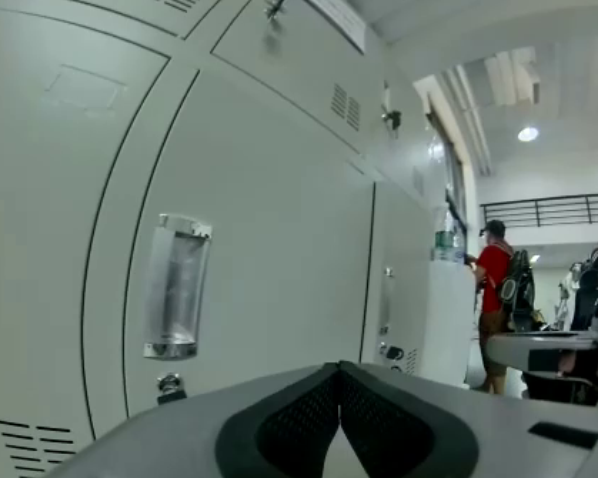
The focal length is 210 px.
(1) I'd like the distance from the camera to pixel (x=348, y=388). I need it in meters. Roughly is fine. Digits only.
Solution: 0.08
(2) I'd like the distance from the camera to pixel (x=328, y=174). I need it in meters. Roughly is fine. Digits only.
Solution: 0.28
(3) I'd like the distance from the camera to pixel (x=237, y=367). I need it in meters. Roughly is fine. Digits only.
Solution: 0.17
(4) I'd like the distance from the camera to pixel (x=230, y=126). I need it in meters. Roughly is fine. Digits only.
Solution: 0.20
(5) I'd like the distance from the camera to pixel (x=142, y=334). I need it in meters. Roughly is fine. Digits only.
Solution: 0.13
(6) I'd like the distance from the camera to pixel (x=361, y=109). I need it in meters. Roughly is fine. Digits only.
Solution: 0.35
